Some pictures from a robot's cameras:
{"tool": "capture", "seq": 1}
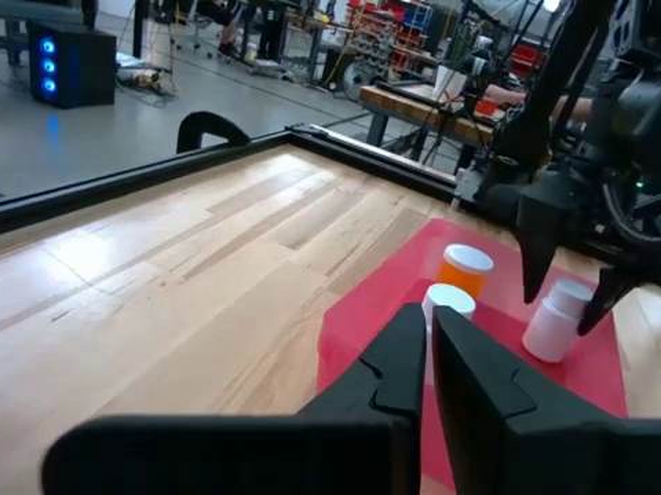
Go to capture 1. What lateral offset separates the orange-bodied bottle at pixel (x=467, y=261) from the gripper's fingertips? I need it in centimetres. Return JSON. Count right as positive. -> {"right_cm": 5.4}
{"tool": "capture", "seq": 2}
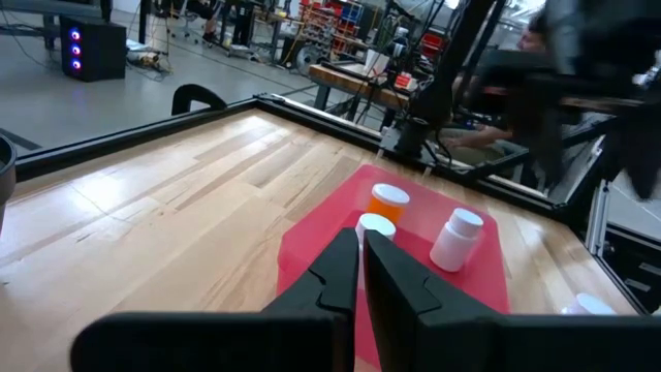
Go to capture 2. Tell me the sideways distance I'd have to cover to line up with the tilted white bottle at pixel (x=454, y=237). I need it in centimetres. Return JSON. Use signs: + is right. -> {"right_cm": 13.0}
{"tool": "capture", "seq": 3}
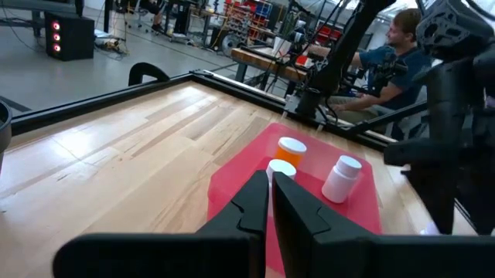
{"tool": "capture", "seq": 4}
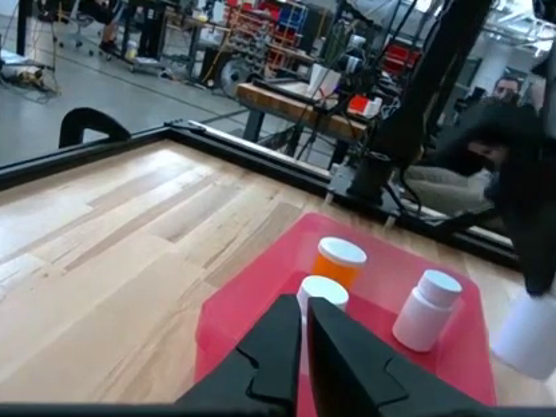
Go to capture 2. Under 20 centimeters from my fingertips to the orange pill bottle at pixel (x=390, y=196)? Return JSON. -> {"answer": false}
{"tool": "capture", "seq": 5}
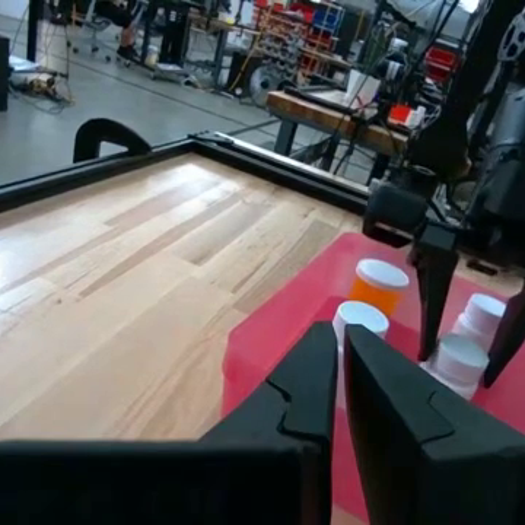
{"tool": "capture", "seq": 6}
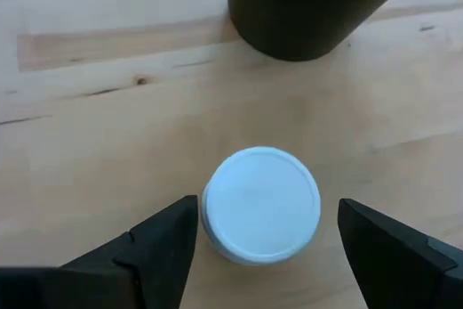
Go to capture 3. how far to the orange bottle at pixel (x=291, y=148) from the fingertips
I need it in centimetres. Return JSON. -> {"answer_cm": 28.1}
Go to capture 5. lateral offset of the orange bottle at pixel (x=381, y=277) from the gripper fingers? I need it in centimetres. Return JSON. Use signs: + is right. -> {"right_cm": 5.4}
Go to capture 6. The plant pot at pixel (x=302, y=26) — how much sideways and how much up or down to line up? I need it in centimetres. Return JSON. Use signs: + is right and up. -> {"right_cm": 1.9, "up_cm": 7.1}
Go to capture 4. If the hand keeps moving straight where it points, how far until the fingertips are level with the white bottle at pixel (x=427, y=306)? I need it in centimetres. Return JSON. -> {"answer_cm": 24.8}
